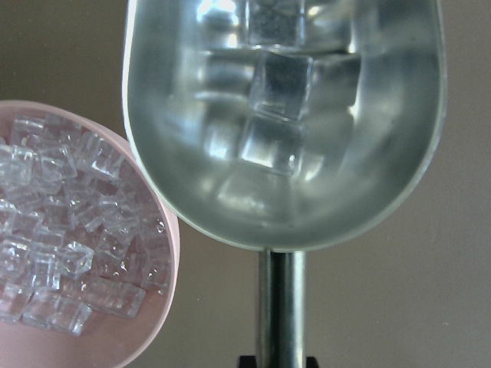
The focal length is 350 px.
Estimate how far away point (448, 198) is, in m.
0.301
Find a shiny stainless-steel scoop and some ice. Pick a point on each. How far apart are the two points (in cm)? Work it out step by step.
Shiny stainless-steel scoop: pixel (284, 119), depth ≈ 11.1 cm
Ice: pixel (280, 86), depth ≈ 11.1 cm
Offset in the image plane ≈ 1.1 cm
Depth offset = 11.1 − 11.1 = 0.0 cm
Distance = √(offset in the image plane² + depth offset²) = √(1.1² + 0.0²) = 1.1 cm
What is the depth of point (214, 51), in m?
0.113
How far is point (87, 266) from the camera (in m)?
0.295
